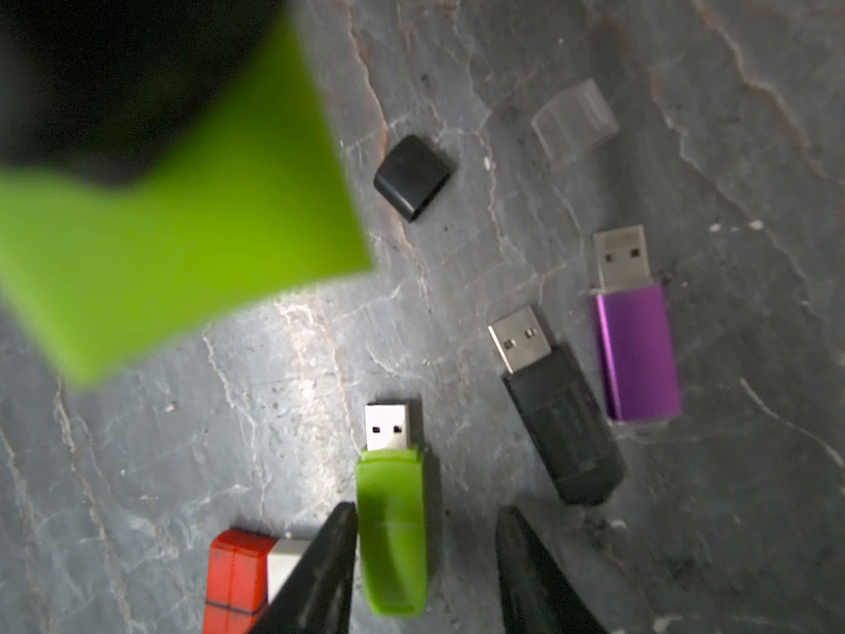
Operator: To move the green usb drive at (x=392, y=522) onto the spot of the black drive at (x=556, y=407) by the shortest path, which way does it go in the image, left or right?
A. right B. left
Robot: A.
Operator: If a loop walks image rows from top to bottom, which of the green usb drive at (x=392, y=522) or the purple drive at (x=637, y=351) does it hit first?
A. the purple drive B. the green usb drive
Robot: A.
Operator: If this image is rotated 90 degrees clockwise, would the purple drive at (x=637, y=351) end up below or above the gripper?
A. below B. above
Robot: A.
Operator: Suppose a fan blew on the black drive at (x=556, y=407) from the side that faces the centre of the picture. Which way would it get pushed, left or right?
A. left B. right
Robot: B.
Operator: If the green usb drive at (x=392, y=522) drifted to the left in the image and the purple drive at (x=637, y=351) didn't move, would the two get closer horizontally?
A. yes B. no
Robot: B.
